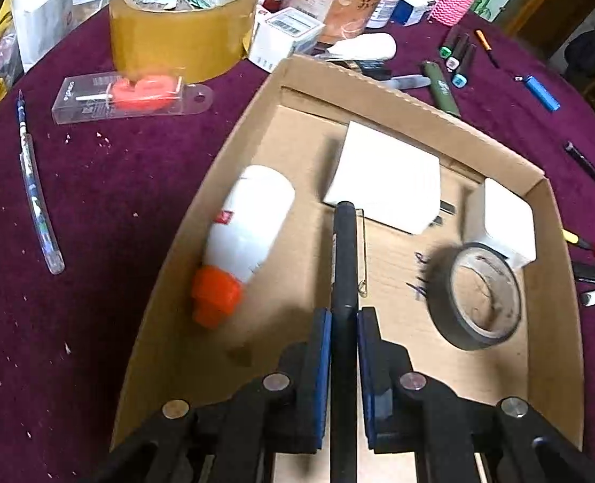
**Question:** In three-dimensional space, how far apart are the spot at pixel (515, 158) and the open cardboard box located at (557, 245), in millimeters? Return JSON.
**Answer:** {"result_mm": 67}

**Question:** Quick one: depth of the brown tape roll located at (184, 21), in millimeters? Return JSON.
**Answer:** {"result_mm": 151}

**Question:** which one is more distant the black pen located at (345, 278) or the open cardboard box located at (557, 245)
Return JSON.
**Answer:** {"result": "open cardboard box"}

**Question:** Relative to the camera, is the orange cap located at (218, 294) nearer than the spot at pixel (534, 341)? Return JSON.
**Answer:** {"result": true}

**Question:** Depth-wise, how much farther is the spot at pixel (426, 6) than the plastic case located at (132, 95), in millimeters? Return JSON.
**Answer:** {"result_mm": 149}

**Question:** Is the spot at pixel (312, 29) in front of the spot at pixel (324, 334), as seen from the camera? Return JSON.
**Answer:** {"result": false}

